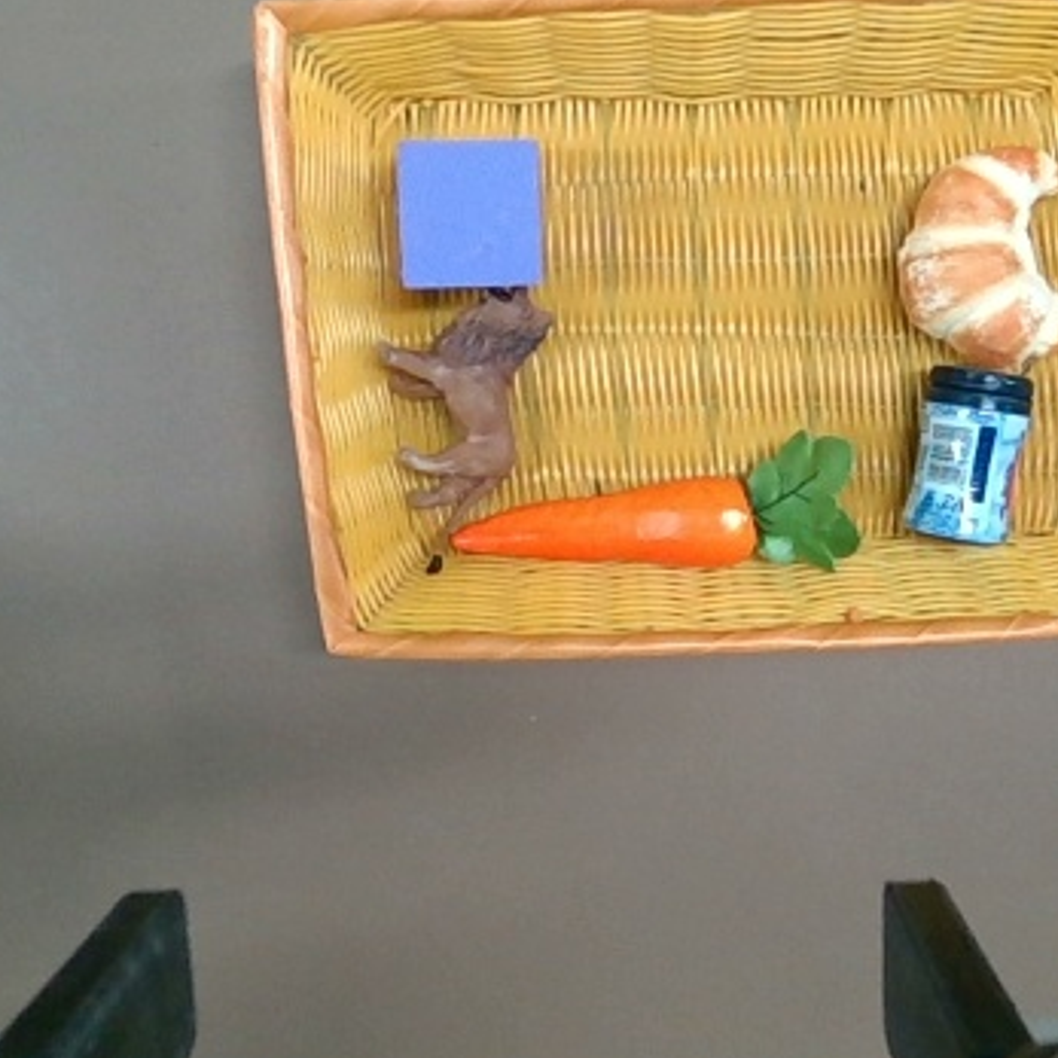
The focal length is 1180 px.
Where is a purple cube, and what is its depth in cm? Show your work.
Pixel: (471, 214)
Endpoints: (471, 138), (471, 288)
Span in the image = 288 − 138 = 150 px
True span ≈ 6.2 cm
Depth = focal length × true span ÷ span in the image = 1180 × 6.2 ÷ 150 = 48.8 cm
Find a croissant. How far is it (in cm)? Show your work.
Pixel: (989, 266)
Endpoints: (960, 160), (1012, 373)
Span in the image = √((1012 − 960)² + (373 − 160)²) = 219 px
True span ≈ 9.9 cm
Depth = focal length × true span ÷ span in the image = 1180 × 9.9 ÷ 219 = 53.3 cm
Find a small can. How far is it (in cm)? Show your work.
Pixel: (968, 458)
Endpoints: (953, 542), (984, 374)
Span in the image = √((984 − 953)² + (542 − 374)²) = 171 px
True span ≈ 7.7 cm
Depth = focal length × true span ÷ span in the image = 1180 × 7.7 ÷ 171 = 53.1 cm
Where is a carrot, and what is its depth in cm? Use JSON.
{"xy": [614, 532], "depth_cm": 55.4}
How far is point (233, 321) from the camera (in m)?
0.564
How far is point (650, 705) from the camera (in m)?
0.585
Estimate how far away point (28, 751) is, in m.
0.584
